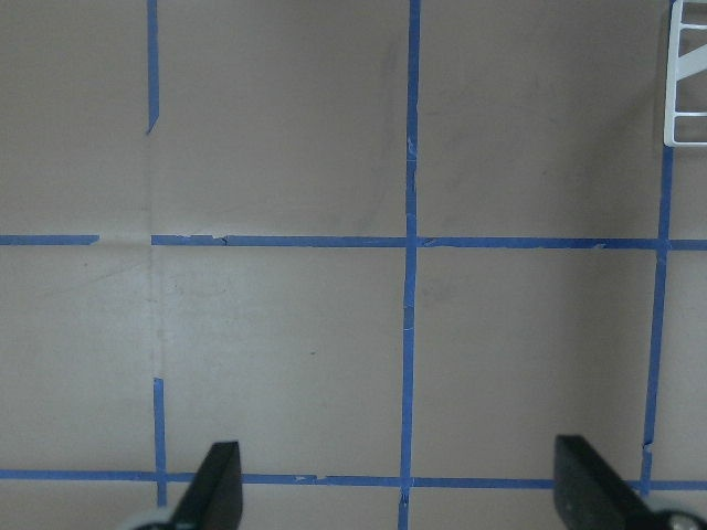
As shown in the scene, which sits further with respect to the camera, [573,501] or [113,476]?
[113,476]

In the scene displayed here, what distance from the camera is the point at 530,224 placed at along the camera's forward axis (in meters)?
0.488

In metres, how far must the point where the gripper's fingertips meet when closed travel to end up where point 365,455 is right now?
0.377

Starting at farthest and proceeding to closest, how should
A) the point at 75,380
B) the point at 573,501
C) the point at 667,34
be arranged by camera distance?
the point at 75,380
the point at 667,34
the point at 573,501

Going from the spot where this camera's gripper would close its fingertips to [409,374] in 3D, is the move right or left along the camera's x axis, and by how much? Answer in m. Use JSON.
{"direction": "right", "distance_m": 0.041}

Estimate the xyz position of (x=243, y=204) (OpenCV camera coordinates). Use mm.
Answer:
(-107, -58, 491)

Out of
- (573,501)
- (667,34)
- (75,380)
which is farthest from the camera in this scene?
(75,380)

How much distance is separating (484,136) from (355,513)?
1.291 ft

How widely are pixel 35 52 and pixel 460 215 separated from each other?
0.429 meters

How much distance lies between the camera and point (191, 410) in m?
0.512

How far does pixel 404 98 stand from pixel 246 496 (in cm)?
42.1

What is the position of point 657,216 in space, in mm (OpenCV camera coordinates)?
(285, -46, 485)

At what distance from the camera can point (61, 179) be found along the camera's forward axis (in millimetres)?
492

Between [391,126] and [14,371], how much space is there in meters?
0.444

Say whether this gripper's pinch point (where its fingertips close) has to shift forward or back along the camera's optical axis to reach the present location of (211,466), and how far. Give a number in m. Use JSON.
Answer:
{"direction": "back", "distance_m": 0.031}

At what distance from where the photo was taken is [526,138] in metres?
0.480

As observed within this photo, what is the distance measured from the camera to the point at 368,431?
0.511 metres

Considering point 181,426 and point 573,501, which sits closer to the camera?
point 573,501

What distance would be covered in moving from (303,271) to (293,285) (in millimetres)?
17

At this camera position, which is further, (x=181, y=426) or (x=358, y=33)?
(x=181, y=426)

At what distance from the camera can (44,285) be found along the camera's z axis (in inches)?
19.79

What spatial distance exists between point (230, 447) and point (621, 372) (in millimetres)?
469

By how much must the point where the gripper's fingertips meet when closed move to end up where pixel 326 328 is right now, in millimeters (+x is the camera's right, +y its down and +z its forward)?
(-40, 4, 341)

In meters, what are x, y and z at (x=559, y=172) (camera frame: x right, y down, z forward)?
(0.191, -0.087, 0.482)

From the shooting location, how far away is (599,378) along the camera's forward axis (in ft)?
1.643

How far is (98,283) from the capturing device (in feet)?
1.645

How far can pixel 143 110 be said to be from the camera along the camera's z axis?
484 mm
